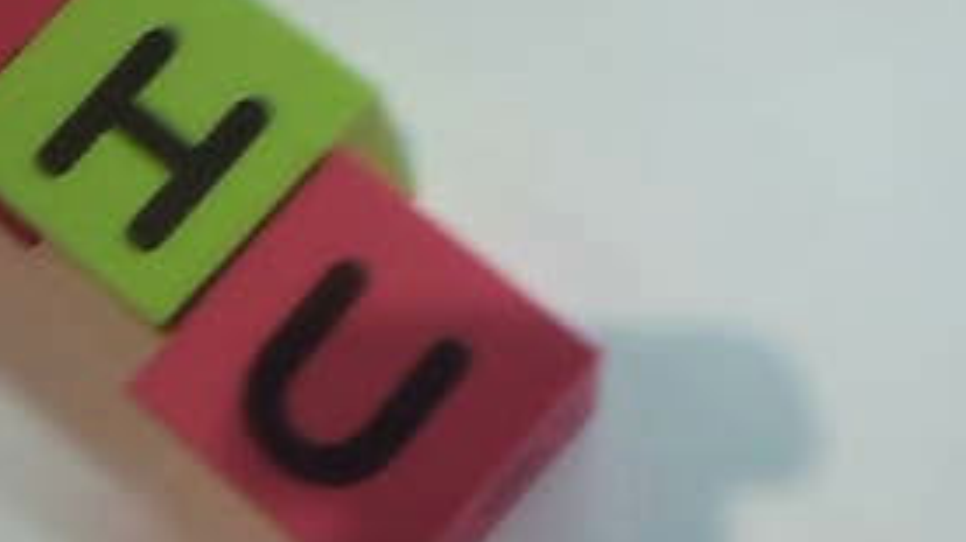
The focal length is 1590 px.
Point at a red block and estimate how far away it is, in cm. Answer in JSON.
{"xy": [358, 375], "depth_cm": 23.0}
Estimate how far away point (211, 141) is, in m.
0.244
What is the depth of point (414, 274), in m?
0.234
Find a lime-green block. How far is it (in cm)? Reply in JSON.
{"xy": [232, 54], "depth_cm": 25.0}
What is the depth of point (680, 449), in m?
0.272
